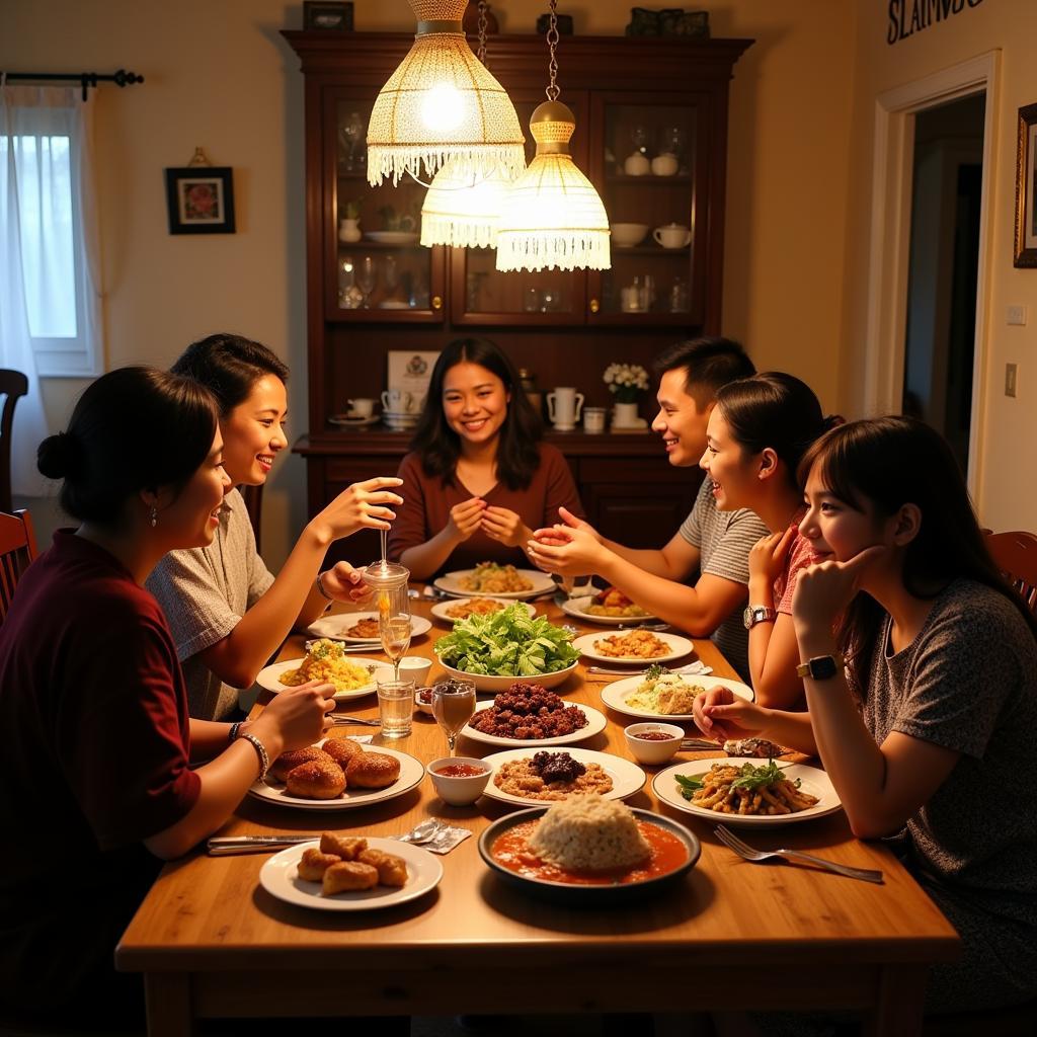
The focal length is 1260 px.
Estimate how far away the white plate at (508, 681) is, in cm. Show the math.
Edges: (441, 668), (578, 668)
Physical size ≈ 24.5 cm
Size in pixels = 578 - 441 = 137 px
Depth = focal length · physical size / size in pixels = 1260 · 24.5 / 137 = 225.3 cm
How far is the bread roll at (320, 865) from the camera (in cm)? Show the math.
Edges: (303, 852), (333, 865)
Physical size ≈ 3.8 cm
Size in pixels = √((333 - 303)² + (865 - 852)²) = 33 px
Depth = focal length · physical size / size in pixels = 1260 · 3.8 / 33 = 145.1 cm
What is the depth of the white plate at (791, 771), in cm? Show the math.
Edges: (652, 792), (835, 792)
Physical size ≈ 25.2 cm
Size in pixels = 835 - 652 = 183 px
Depth = focal length · physical size / size in pixels = 1260 · 25.2 / 183 = 173.5 cm
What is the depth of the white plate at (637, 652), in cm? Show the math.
Edges: (578, 651), (692, 643)
Physical size ≈ 23.1 cm
Size in pixels = √((692 - 578)² + (651 - 643)²) = 114 px
Depth = focal length · physical size / size in pixels = 1260 · 23.1 / 114 = 255.3 cm
